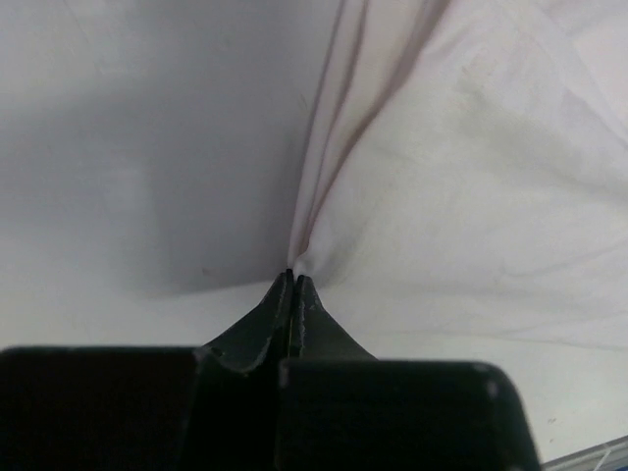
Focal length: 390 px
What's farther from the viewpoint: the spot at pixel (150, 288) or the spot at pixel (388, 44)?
the spot at pixel (150, 288)
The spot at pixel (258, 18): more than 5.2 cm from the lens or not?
yes
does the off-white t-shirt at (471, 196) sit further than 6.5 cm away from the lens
yes
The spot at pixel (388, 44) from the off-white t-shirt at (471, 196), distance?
7.1 cm
